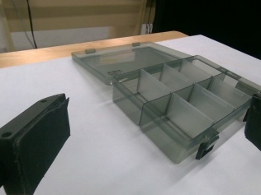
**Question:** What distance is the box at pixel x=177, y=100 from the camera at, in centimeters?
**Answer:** The box at pixel x=177, y=100 is at a depth of 22.2 cm.

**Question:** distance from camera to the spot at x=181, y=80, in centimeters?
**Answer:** Relative to the camera, the spot at x=181, y=80 sits at a depth of 27.0 cm.

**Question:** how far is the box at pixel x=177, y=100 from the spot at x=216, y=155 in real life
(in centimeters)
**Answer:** Measured point to point, the spot at x=216, y=155 and the box at pixel x=177, y=100 are 7.9 cm apart.

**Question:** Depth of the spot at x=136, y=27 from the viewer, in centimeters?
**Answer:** The estimated depth of the spot at x=136, y=27 from the camera is 183.9 cm.

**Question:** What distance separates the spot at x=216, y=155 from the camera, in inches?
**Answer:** The distance between the lens and the spot at x=216, y=155 is 8.1 in.

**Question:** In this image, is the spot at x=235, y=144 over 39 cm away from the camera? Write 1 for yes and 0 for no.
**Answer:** 0

